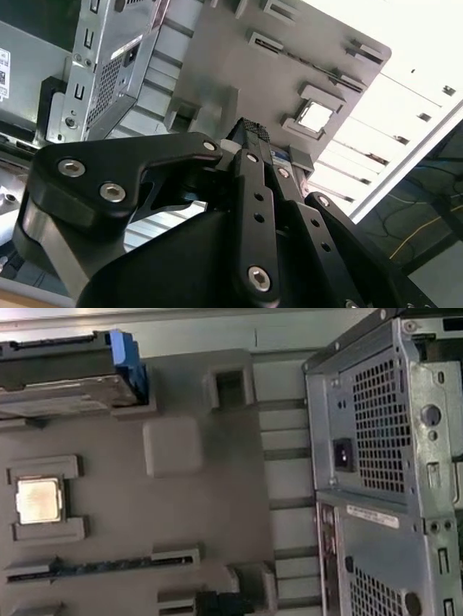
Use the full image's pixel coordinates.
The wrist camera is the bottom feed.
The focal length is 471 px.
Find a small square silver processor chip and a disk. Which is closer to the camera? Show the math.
Small square silver processor chip: at (37, 500), depth ≈ 35.2 cm
Disk: at (15, 374), depth ≈ 22.1 cm
Depths: 22.1 < 35.2
Closer to the camera: disk
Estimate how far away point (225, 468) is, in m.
0.370
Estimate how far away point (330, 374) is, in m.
0.352
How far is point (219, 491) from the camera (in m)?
0.370
